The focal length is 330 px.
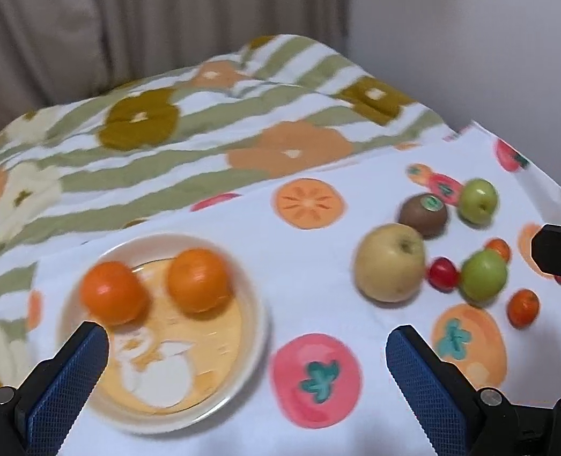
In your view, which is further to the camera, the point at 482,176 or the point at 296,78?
the point at 296,78

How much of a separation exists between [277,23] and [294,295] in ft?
4.367

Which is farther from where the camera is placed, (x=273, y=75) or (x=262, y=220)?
(x=273, y=75)

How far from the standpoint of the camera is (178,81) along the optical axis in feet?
3.469

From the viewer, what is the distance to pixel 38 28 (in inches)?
28.46

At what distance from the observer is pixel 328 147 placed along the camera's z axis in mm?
746

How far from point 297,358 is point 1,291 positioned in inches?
26.21

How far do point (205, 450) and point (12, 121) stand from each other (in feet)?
4.489

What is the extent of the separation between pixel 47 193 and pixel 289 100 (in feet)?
2.219

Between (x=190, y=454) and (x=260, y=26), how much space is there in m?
1.446

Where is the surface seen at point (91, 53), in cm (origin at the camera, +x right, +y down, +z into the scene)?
(-61.8, -59.2, 86.0)

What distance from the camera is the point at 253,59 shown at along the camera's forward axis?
3.580 feet

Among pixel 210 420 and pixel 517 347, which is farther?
pixel 517 347

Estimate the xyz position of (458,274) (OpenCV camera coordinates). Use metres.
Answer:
(0.181, 0.046, 0.298)

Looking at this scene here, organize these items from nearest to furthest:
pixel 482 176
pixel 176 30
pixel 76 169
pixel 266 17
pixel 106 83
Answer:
pixel 482 176
pixel 76 169
pixel 106 83
pixel 176 30
pixel 266 17

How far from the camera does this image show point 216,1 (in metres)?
1.057

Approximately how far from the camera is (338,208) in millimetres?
383

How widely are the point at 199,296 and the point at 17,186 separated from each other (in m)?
0.797

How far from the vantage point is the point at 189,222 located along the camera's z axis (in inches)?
14.87

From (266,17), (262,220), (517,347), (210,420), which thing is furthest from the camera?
(266,17)

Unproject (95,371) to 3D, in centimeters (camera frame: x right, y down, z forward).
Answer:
(-5.9, 4.7, 8.7)

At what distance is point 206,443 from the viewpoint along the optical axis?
0.707 feet

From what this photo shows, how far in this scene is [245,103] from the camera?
0.833 m
